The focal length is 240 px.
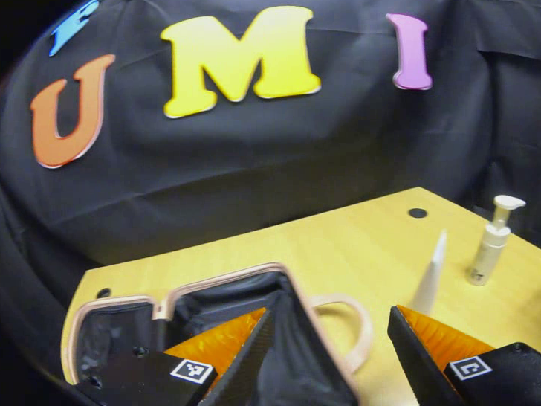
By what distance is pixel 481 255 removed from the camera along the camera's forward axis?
220 mm

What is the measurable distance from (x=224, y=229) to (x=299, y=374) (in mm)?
402

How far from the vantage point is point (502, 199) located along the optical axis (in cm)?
18.5

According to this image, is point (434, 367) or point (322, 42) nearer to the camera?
point (434, 367)

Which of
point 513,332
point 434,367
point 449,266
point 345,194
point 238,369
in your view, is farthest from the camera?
point 345,194

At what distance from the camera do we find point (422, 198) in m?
0.556

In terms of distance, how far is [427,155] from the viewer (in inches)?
21.84

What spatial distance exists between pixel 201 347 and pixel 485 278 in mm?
387

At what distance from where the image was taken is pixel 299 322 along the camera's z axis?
0.944 feet

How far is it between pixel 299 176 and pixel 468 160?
57.4 centimetres

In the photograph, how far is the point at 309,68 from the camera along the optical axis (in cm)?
42.4

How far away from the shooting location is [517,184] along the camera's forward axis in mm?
437

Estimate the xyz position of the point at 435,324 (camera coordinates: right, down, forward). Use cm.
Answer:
(8.0, 7.3, 8.4)

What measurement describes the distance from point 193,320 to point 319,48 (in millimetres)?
635

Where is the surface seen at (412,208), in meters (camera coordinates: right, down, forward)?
(0.359, 0.014, 0.520)

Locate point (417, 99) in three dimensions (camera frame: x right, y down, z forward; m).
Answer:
(0.368, -0.328, 0.484)

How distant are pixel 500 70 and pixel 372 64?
21.19 inches

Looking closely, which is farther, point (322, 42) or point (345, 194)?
point (345, 194)

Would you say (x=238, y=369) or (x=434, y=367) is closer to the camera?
(x=434, y=367)

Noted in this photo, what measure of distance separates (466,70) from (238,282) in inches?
35.05

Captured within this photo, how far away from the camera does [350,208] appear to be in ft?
1.920

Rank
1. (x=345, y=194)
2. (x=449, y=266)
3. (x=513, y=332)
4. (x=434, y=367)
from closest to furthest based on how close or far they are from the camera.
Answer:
1. (x=434, y=367)
2. (x=513, y=332)
3. (x=449, y=266)
4. (x=345, y=194)

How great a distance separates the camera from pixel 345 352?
237mm
